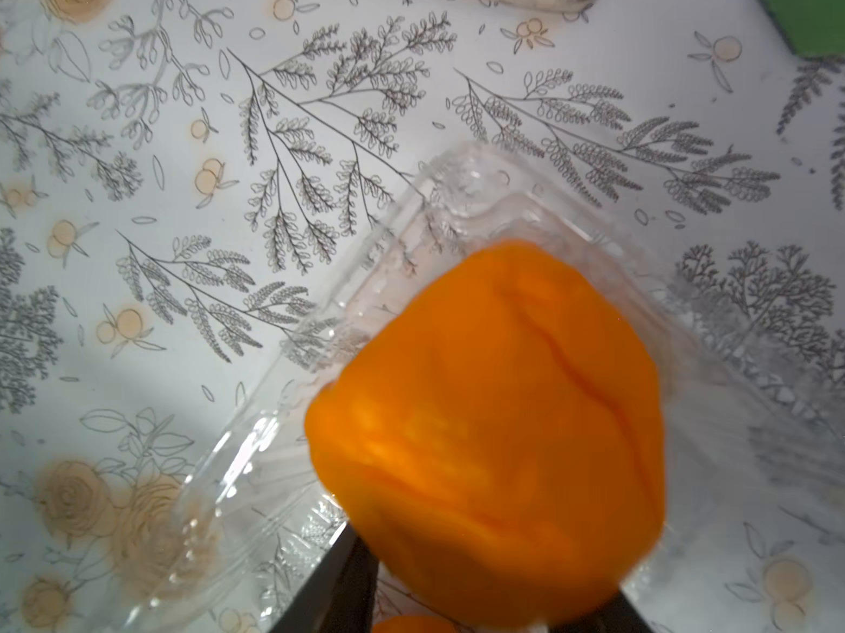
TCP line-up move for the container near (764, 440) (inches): right: 4 / up: 0
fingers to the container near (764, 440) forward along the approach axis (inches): 1
